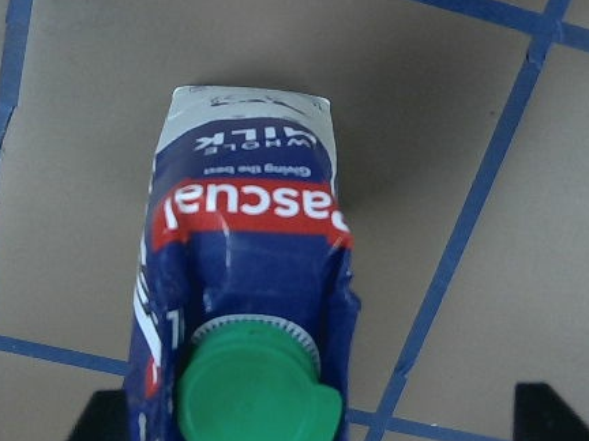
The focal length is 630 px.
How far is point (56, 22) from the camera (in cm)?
29.0
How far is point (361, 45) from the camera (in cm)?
29.7
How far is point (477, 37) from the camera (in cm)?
29.7
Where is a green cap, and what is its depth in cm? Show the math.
Location: (248, 406)
Edge pixels: (177, 394), (340, 394)
Size in the image = 340 - 177 = 163 px
Real size ≈ 3.4 cm
Distance = focal length · real size / size in the image = 630 · 3.4 / 163 = 13.1 cm
